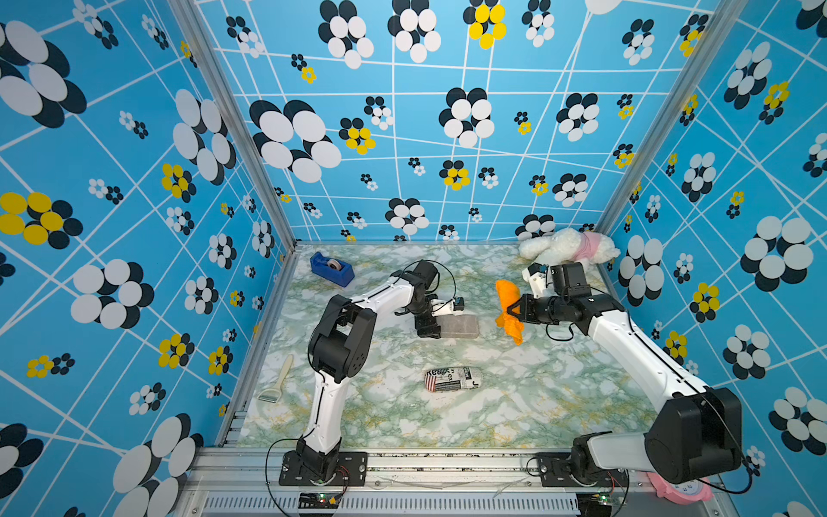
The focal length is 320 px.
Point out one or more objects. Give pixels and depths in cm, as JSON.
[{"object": "newspaper print eyeglass case", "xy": [443, 378], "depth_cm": 86.1}, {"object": "blue tape dispenser", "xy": [341, 274], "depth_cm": 106.3}, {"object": "aluminium front rail", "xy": [234, 483], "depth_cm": 73.5}]
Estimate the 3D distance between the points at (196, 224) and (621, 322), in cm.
94.3
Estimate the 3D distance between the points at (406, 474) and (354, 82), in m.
0.988
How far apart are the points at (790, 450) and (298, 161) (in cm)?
134.4
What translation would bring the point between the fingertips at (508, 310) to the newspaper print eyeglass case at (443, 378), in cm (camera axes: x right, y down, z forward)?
-17.2, 18.8, 1.8
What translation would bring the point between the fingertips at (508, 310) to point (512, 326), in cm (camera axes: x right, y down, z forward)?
0.5, 4.0, -2.1
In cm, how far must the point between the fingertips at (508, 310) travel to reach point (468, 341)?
18.9
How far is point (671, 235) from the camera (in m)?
0.884
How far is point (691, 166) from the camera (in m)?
0.818
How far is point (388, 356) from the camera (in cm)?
94.1
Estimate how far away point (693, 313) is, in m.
0.819
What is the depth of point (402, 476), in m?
0.745
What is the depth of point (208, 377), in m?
0.808
